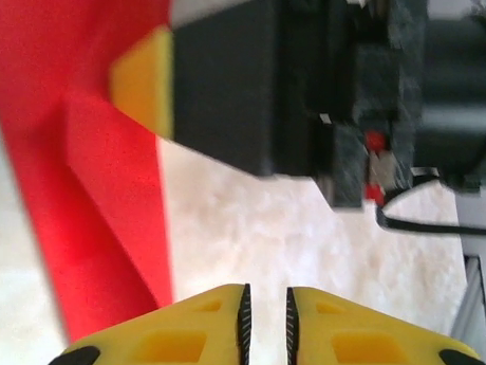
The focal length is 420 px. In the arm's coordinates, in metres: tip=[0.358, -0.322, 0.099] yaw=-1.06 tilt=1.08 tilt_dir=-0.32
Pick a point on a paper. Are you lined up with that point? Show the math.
Paper: at (62, 119)
Where the gripper would land if lowered vertically: (75, 278)
Gap right in the picture ≈ -0.010 m
Gap up in the picture ≈ 0.054 m
Picture right, in the arm's axes = (cos(yaw), sin(yaw)) = (cos(-1.06), sin(-1.06)) = (0.489, -0.872)
Picture up, in the arm's axes = (-sin(yaw), cos(yaw)) = (0.872, 0.489)
Move = gap right · picture right + gap up · picture up = -0.010 · (0.489, -0.872) + 0.054 · (0.872, 0.489) = (0.042, 0.035) m
Goal = tip + move = (0.358, -0.322) + (0.042, 0.035) = (0.400, -0.287) m
Length of the move = √(0.042² + 0.035²) = 0.055 m
Lined up (within 0.02 m)? 0.055 ≥ 0.02, so no
